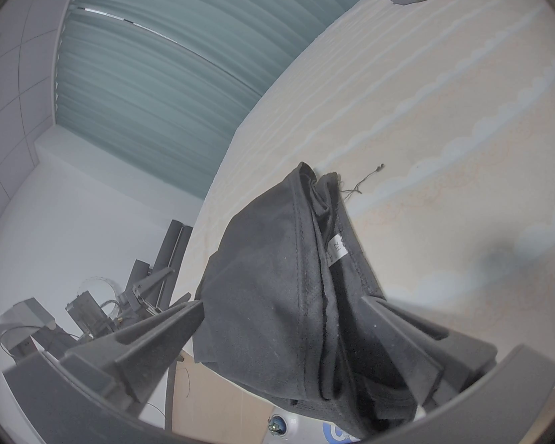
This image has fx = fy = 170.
Q1. Is pixel 406,136 nearer to the camera than pixel 128,235, or the other way round?
A1. Pretty sure it's pixel 406,136.

Q2. For this image, determine the depth of pixel 375,226. I need it in meters.
A2. Its depth is about 0.11 metres.

Q3. Depth estimate for pixel 158,195, please. I need it in meters.
A3. It's roughly 1.98 metres from the lens.

Q4. Which is the more faraway one, pixel 142,289 or pixel 139,146?
A4. Pixel 139,146 is further.

Q5. How far is pixel 127,168 from where the picture was taken in meters?
A5. I'd say 1.77 metres.

Q6. How far does pixel 158,195 sit from pixel 139,146 in meters?
A6. My estimate is 0.67 metres.

